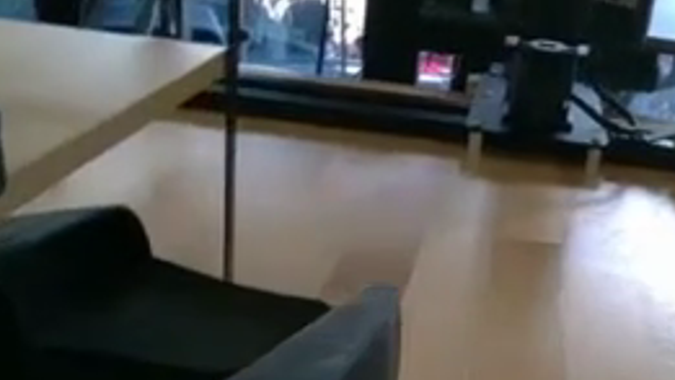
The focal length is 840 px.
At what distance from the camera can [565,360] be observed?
43.7 centimetres

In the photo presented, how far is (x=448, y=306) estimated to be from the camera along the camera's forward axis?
0.488 metres

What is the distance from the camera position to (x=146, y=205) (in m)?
0.603

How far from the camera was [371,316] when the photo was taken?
0.094 m

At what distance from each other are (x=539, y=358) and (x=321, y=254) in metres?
0.166

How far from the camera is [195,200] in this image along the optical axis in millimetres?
617

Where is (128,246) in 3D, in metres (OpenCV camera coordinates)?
(-0.105, 0.029, 0.457)

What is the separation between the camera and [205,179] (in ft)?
2.149

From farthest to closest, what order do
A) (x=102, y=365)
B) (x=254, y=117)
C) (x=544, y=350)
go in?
(x=254, y=117)
(x=544, y=350)
(x=102, y=365)

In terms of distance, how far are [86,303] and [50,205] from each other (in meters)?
0.188

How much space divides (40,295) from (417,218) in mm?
277

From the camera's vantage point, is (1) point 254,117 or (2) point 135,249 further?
(1) point 254,117

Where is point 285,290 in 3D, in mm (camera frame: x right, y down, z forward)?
(-28, 58, 499)

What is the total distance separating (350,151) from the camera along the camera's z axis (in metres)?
0.732

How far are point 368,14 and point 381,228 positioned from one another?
1.877ft

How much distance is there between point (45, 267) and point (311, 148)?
1.144 feet

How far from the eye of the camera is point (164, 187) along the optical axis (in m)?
0.634

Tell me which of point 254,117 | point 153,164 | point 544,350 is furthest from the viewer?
point 254,117

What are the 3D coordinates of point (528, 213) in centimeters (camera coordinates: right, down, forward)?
(14.6, 1.8, 62.5)

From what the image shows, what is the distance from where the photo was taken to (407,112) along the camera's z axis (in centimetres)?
79.4

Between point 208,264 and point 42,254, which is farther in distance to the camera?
point 208,264

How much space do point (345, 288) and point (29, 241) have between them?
17.7cm
